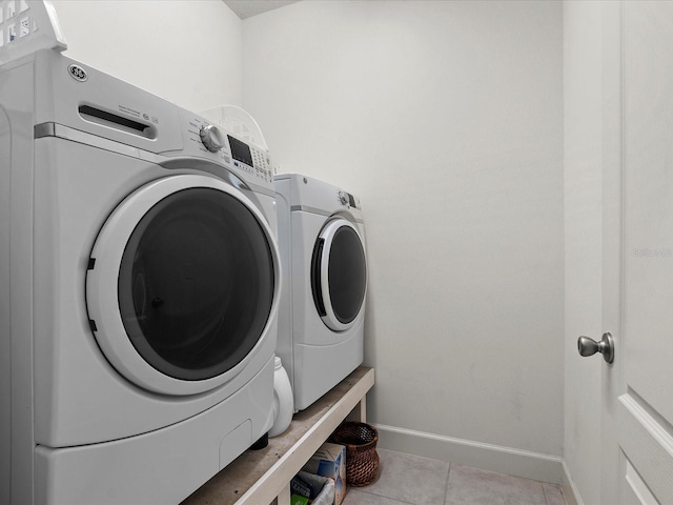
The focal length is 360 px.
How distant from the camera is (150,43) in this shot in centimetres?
163

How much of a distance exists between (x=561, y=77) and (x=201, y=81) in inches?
68.6

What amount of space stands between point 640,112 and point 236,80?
6.80 ft

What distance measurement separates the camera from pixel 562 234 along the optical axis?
62.5 inches

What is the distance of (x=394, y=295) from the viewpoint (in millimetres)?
1869

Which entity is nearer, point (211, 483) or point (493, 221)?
point (211, 483)

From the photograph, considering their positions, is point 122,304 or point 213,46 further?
point 213,46

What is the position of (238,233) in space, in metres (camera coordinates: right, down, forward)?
(-0.25, -0.05, 0.92)

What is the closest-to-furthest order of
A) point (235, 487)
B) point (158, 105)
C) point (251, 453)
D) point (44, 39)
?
1. point (44, 39)
2. point (158, 105)
3. point (235, 487)
4. point (251, 453)

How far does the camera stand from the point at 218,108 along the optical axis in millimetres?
1742

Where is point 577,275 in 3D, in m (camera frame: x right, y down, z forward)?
(0.91, 0.09, 1.36)

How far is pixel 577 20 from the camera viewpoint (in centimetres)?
133

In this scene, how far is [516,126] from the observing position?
1.66 m

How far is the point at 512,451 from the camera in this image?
64.8 inches

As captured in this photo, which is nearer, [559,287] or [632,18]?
[632,18]

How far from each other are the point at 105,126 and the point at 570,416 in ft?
6.02

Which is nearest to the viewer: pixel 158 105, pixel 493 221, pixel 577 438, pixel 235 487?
pixel 158 105

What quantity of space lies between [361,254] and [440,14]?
4.09ft

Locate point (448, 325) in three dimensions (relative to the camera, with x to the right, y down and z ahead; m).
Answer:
(0.55, 0.36, 1.77)

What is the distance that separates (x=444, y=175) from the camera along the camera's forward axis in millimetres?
1775

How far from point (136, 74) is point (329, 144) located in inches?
37.5

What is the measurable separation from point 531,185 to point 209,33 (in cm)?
184

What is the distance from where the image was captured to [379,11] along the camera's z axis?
74.5 inches
